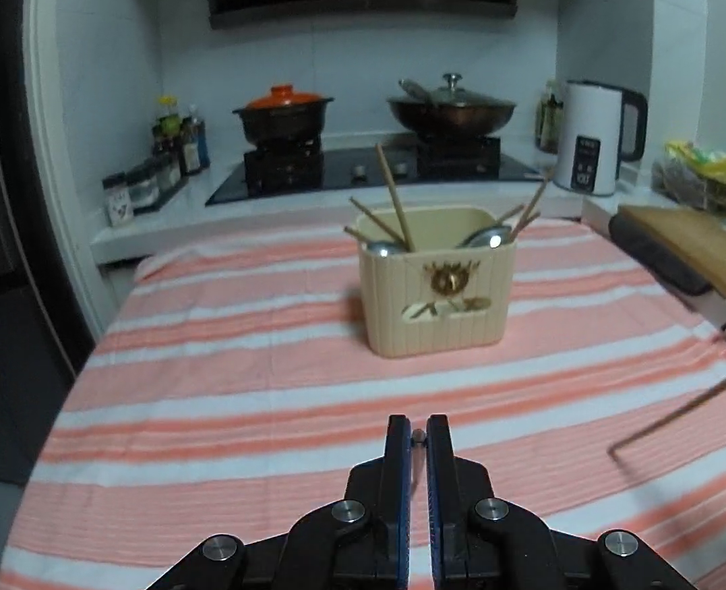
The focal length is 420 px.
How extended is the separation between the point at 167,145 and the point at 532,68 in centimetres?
114.5

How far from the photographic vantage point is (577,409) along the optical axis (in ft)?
1.18

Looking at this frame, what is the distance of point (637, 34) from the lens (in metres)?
0.71

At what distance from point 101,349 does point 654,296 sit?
808 mm

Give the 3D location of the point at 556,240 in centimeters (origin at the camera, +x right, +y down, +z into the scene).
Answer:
(34.8, -10.4, 69.5)

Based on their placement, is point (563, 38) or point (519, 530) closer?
point (519, 530)

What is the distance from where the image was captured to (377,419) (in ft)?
1.24

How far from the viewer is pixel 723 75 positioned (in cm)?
62.0

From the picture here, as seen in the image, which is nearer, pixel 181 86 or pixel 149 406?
pixel 149 406

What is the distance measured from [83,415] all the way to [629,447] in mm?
581

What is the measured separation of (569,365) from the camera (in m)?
0.41

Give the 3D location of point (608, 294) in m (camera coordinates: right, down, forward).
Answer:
(0.352, -0.005, 0.527)

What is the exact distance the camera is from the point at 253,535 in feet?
0.91

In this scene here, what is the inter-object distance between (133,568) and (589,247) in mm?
781

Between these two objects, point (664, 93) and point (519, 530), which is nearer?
point (519, 530)

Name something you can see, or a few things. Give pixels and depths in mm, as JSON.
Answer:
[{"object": "cream holder", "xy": [437, 292], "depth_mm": 417}, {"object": "striped worktop", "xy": [215, 387], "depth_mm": 426}]

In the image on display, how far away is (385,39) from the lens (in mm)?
1092

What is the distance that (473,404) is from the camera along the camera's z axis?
1.255 ft
